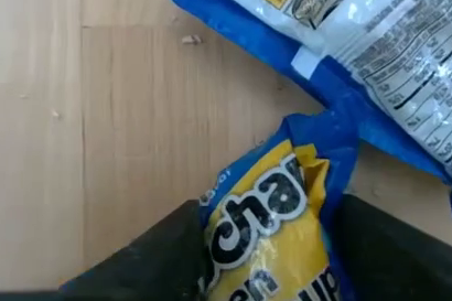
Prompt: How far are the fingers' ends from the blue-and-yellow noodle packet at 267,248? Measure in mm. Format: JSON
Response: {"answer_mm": 21}

